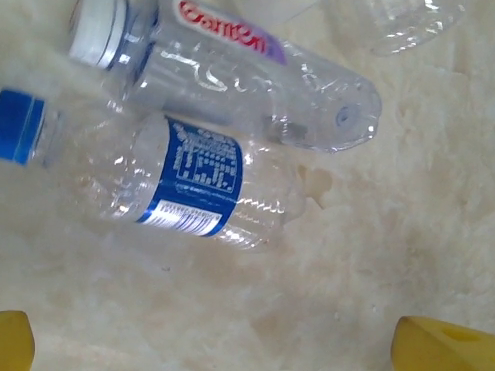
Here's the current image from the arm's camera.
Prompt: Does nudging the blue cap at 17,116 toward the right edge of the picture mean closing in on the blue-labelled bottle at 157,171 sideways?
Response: yes

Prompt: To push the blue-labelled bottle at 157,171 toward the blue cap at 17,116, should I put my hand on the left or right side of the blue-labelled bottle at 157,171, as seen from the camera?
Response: right

